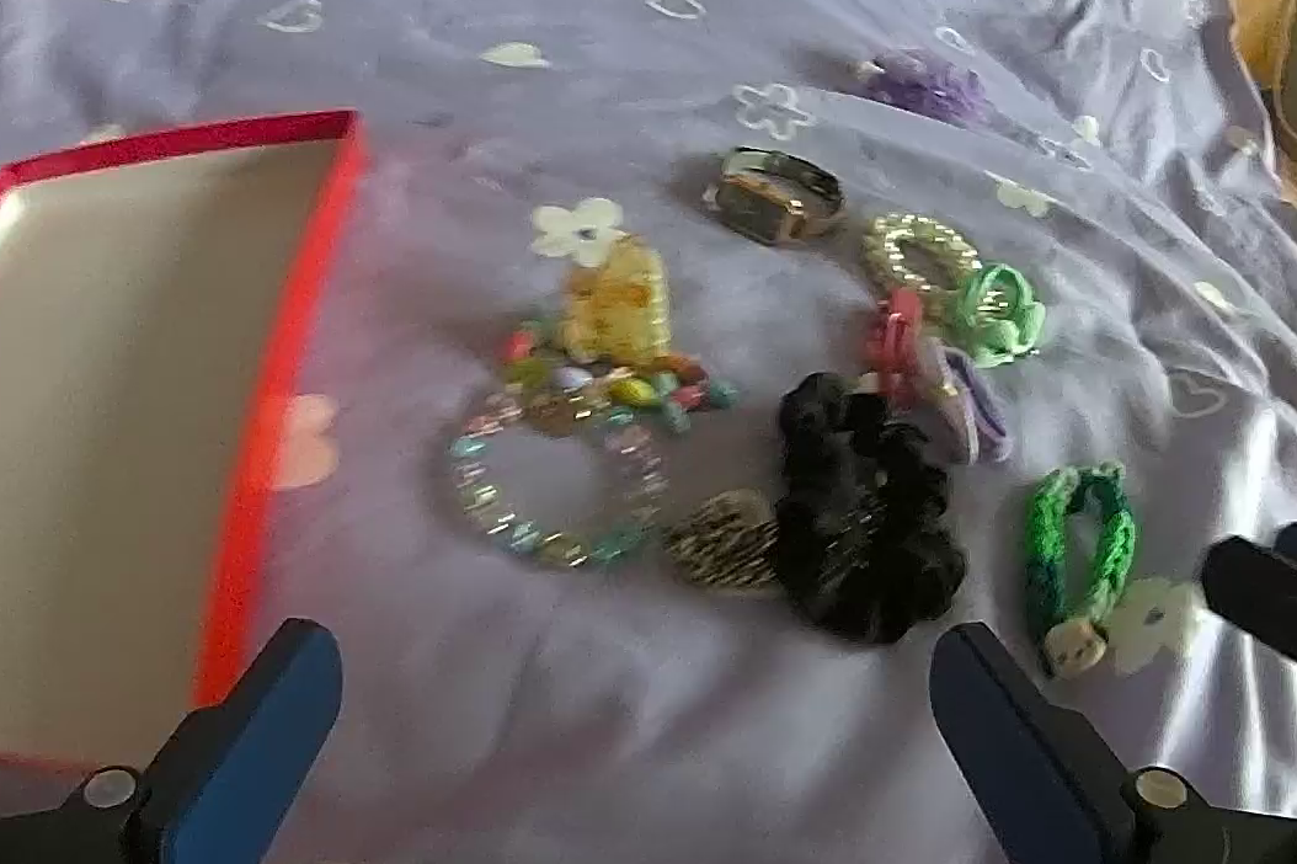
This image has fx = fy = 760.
In image terms, the vertical direction the black fabric scrunchie must move to reach the gold-faced wristwatch is up.
depth from camera, the black fabric scrunchie vs the gold-faced wristwatch: closer
